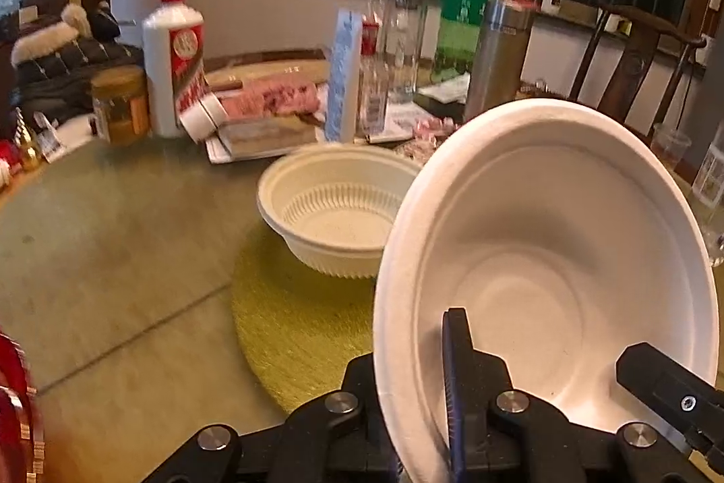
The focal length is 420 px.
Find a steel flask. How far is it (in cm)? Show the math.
Location: (503, 54)
Opposite edges: (474, 56), (523, 66)
Apparent size = sqrt((523 - 474)**2 + (66 - 56)**2) = 50 px
Real size ~ 6.3 cm
Distance from the camera = focal length * real size / apparent size = 420 * 6.3 / 50 = 52.9 cm
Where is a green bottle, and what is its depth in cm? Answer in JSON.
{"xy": [469, 7], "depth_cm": 64.9}
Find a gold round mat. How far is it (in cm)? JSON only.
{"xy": [297, 318], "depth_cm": 27.0}
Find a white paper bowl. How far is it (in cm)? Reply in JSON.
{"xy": [547, 257], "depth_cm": 14.9}
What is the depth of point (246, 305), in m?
0.270
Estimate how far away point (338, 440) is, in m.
0.073
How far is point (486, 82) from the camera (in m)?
0.513
